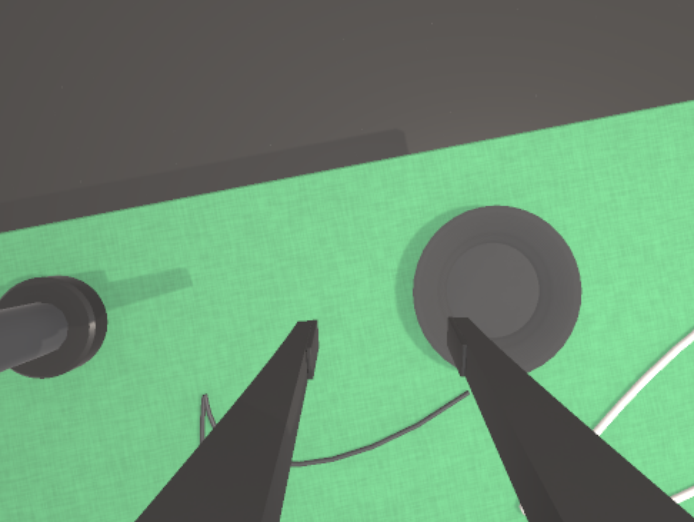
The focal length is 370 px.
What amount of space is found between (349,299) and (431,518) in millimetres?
228

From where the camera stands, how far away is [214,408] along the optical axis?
0.365m

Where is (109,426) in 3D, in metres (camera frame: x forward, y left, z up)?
(0.365, 0.221, -0.153)

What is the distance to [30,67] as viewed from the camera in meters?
1.008

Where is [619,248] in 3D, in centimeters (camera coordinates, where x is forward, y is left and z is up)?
(36.2, -27.8, 1.4)

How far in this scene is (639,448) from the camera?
1.216 feet

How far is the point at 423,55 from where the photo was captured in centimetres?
101.3

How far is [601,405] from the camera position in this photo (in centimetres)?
36.8

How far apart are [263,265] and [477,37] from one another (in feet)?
3.387

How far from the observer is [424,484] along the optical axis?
0.370 metres

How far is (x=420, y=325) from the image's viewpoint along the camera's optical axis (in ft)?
1.141

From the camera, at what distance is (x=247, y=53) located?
1.010 meters
